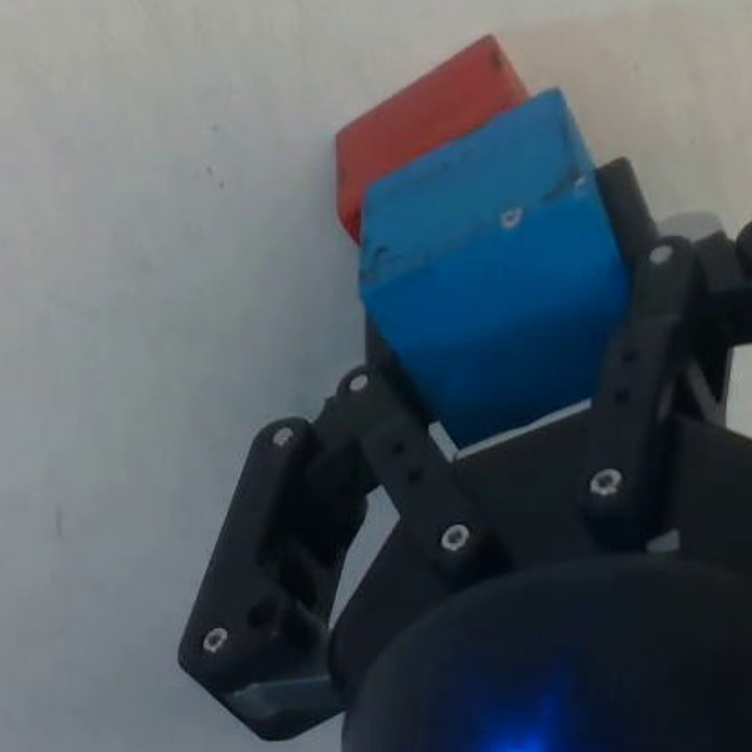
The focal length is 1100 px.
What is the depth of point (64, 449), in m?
0.367
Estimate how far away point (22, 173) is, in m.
0.307
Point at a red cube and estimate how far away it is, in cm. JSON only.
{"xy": [424, 122], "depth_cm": 27.1}
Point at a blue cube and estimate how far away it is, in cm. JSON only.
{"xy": [496, 269], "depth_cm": 19.9}
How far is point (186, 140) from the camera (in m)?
0.302
